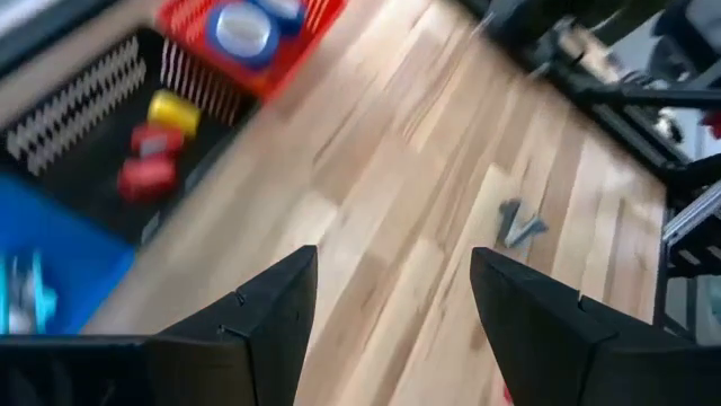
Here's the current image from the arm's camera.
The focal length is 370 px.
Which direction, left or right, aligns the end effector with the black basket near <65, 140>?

Left

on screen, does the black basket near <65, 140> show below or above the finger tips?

Above

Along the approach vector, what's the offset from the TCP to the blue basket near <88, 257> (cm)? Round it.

14 centimetres

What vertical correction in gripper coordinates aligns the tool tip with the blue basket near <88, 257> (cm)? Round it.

Down: 7 centimetres

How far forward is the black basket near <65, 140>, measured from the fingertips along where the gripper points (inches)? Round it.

7 inches

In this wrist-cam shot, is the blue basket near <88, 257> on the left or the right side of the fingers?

Left

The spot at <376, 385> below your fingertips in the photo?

Yes

